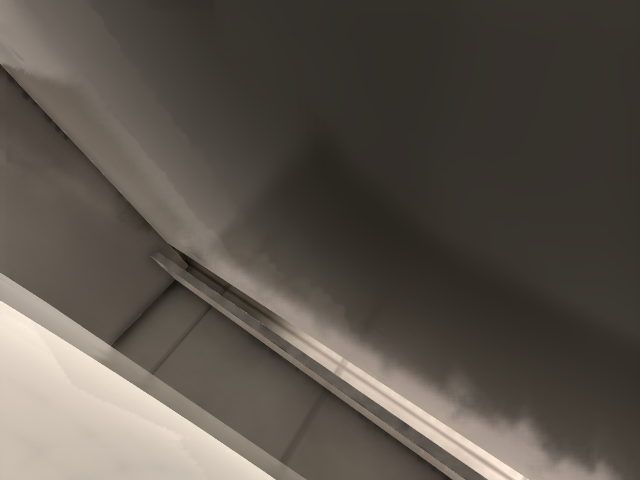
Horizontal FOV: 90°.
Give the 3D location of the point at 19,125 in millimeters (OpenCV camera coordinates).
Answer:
(-257, -98, 274)

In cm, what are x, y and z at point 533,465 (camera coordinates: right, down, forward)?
(14.4, 15.2, 21.6)

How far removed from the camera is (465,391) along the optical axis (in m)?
0.186

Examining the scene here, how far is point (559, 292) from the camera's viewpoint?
8.5 cm

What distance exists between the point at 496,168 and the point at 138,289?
0.477 m

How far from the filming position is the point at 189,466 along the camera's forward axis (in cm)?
20.3

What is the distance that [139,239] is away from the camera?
41.1cm

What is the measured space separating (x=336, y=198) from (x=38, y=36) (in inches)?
7.15

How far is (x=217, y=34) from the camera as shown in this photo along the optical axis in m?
0.088

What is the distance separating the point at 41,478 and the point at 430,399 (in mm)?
268

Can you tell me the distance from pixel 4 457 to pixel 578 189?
1.033 feet

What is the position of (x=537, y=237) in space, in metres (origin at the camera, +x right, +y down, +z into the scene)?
(0.051, -0.001, 0.076)

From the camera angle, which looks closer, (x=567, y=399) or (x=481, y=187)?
(x=481, y=187)

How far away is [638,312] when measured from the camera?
75mm

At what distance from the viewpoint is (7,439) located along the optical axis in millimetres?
196

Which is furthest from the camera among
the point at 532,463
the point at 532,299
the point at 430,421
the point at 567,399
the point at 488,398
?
the point at 430,421

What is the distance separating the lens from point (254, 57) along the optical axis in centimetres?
8.6

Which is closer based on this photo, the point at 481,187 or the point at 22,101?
the point at 481,187

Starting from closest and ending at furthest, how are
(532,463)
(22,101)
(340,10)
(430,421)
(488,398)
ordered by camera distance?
(340,10), (488,398), (532,463), (22,101), (430,421)

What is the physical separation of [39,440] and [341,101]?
0.890 ft

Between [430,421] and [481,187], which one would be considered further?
[430,421]

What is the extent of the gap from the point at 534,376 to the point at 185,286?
1.481 feet

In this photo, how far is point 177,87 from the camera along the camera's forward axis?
0.121m
